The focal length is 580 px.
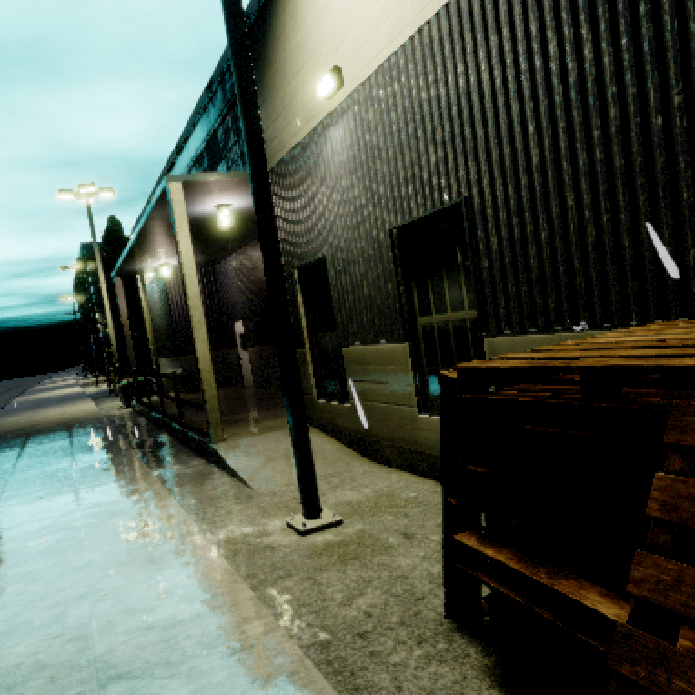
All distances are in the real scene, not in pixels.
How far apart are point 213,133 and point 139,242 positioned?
3.62m

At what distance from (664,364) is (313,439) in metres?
8.47

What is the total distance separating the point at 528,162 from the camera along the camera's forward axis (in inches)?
224

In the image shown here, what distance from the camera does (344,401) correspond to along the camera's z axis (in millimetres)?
10203

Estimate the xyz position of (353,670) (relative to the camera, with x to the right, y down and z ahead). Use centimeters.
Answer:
(3, 216, 380)

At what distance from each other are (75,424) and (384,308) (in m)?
14.9

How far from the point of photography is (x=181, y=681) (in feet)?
11.4

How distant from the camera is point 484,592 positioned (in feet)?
15.3

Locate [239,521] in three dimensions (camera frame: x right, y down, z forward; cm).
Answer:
(-139, 222, 721)

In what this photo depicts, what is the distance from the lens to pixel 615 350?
327 cm

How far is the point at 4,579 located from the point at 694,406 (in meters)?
6.20

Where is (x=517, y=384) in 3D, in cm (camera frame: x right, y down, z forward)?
(112, 26, 400)

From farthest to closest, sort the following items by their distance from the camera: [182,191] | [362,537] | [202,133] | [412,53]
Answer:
1. [202,133]
2. [182,191]
3. [412,53]
4. [362,537]

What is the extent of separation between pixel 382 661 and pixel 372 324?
543cm

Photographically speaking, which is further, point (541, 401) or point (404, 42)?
point (404, 42)

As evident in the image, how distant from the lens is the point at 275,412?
13899 mm

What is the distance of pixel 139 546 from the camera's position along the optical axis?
238 inches

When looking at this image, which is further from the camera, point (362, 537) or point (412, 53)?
point (412, 53)

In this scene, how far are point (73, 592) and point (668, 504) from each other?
16.1 feet

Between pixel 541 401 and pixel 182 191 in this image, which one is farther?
pixel 182 191

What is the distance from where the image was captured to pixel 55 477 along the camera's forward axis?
10.5 metres

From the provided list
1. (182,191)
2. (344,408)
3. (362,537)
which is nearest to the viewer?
(362,537)

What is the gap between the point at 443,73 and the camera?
6.56 metres
